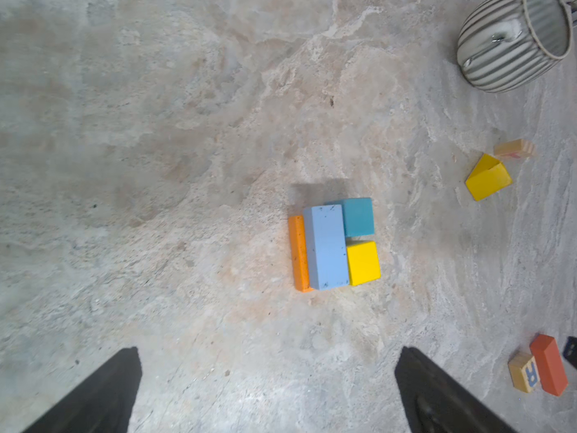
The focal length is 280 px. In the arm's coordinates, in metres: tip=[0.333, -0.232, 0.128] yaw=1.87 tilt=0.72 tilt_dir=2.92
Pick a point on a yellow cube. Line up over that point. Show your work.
Yellow cube: at (363, 262)
Spot straight below the gripper: (200, 301)
Gap right in the picture ≈ 0.127 m
Gap up in the picture ≈ 0.024 m
Picture right, in the arm's axes = (cos(yaw), sin(yaw)) = (cos(1.87), sin(1.87)) = (-0.295, 0.956)
Picture up, in the arm's axes = (-sin(yaw), cos(yaw)) = (-0.956, -0.295)
Move = gap right × picture right + gap up × picture up = 0.127 × (-0.295, 0.956) + 0.024 × (-0.956, -0.295) = (-0.060, 0.114) m
New position = tip + move = (0.333, -0.232) + (-0.060, 0.114) = (0.273, -0.118) m
Length of the move = √((-0.060)² + 0.114²) = 0.129 m
Lined up before the move (within 0.02 m)? 0.129 ≥ 0.02, so no
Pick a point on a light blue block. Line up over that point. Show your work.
Light blue block: at (326, 246)
Spot straight below the gripper: (200, 301)
Gap right in the picture ≈ 0.091 m
Gap up in the picture ≈ 0.036 m
Picture right, in the arm's axes = (cos(yaw), sin(yaw)) = (cos(1.87), sin(1.87)) = (-0.295, 0.956)
Picture up, in the arm's axes = (-sin(yaw), cos(yaw)) = (-0.956, -0.295)
Move = gap right × picture right + gap up × picture up = 0.091 × (-0.295, 0.956) + 0.036 × (-0.956, -0.295) = (-0.061, 0.076) m
New position = tip + move = (0.333, -0.232) + (-0.061, 0.076) = (0.272, -0.156) m
Length of the move = √((-0.061)² + 0.076²) = 0.097 m
Lined up before the move (within 0.02 m)? 0.097 ≥ 0.02, so no
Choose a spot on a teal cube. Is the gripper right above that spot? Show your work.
Teal cube: at (359, 217)
Spot straight below the gripper: (200, 301)
Gap right in the picture ≈ 0.124 m
Gap up in the picture ≈ 0.059 m
Picture right, in the arm's axes = (cos(yaw), sin(yaw)) = (cos(1.87), sin(1.87)) = (-0.295, 0.956)
Picture up, in the arm's axes = (-sin(yaw), cos(yaw)) = (-0.956, -0.295)
Move = gap right × picture right + gap up × picture up = 0.124 × (-0.295, 0.956) + 0.059 × (-0.956, -0.295) = (-0.093, 0.101) m
New position = tip + move = (0.333, -0.232) + (-0.093, 0.101) = (0.240, -0.131) m
Length of the move = √((-0.093)² + 0.101²) = 0.137 m
Lined up (within 0.02 m)? 0.137 ≥ 0.02, so no
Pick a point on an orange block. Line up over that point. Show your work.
Orange block: at (299, 252)
Spot straight below the gripper: (200, 301)
Gap right in the picture ≈ 0.076 m
Gap up in the picture ≈ 0.032 m
Picture right, in the arm's axes = (cos(yaw), sin(yaw)) = (cos(1.87), sin(1.87)) = (-0.295, 0.956)
Picture up, in the arm's axes = (-sin(yaw), cos(yaw)) = (-0.956, -0.295)
Move = gap right × picture right + gap up × picture up = 0.076 × (-0.295, 0.956) + 0.032 × (-0.956, -0.295) = (-0.053, 0.063) m
New position = tip + move = (0.333, -0.232) + (-0.053, 0.063) = (0.280, -0.169) m
Length of the move = √((-0.053)² + 0.063²) = 0.082 m
Lined up before the move (within 0.02 m)? 0.082 ≥ 0.02, so no
